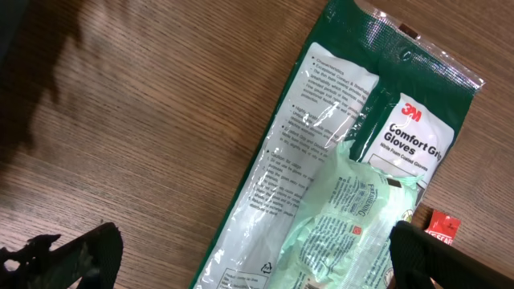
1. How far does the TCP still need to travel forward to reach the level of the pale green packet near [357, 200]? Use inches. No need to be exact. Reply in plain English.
The along-axis distance from the fingertips to the pale green packet near [357, 200] works out to 2 inches.
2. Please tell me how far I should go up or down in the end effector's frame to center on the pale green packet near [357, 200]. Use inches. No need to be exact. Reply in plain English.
The gripper's vertical error to the pale green packet near [357, 200], expressed in its own frame, is 1 inch down.
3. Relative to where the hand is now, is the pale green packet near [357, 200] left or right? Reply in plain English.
The pale green packet near [357, 200] lies to the gripper's right.
